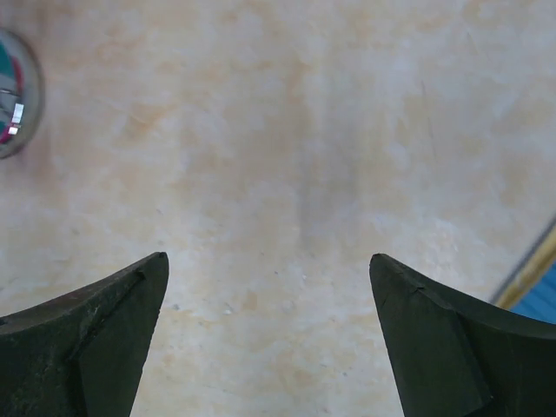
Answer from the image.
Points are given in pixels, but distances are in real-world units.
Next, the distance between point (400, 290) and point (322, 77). 23.2 cm
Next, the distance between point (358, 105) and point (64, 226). 33.1 cm
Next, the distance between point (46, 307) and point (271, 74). 27.2 cm
